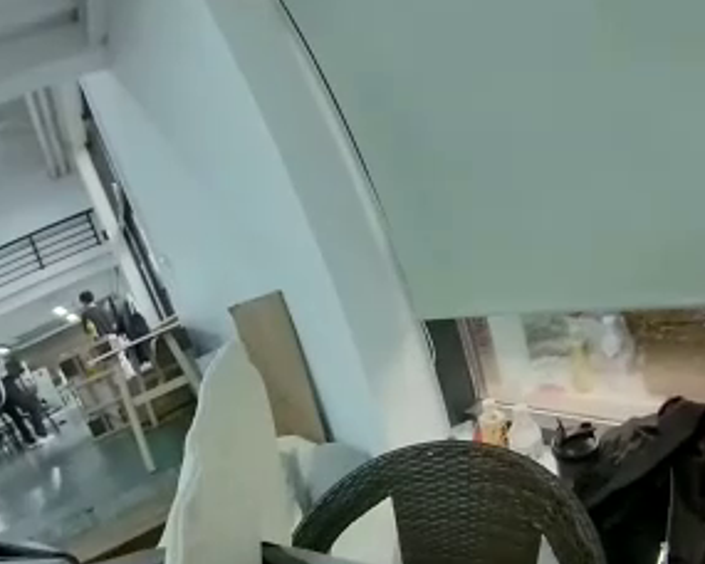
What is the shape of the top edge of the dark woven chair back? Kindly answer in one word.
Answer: Curved
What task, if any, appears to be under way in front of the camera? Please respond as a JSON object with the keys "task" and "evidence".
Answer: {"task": "unclear", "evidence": "No object is visibly being grasped or manipulated in the foreground."}
Give me the direct distance from the chair at (468, 503) to the spot at pixel (330, 270). (in cm) Use a full sentence.
Answer: The straight-line distance between the chair at (468, 503) and the spot at pixel (330, 270) is 64.8 centimetres.
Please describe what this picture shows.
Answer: The picture shows a tilted view of a large indoor space, with a dark woven chair back, pale fabric and a black bag in the foreground, a pale blind over a window, and people near wooden furniture in the background.
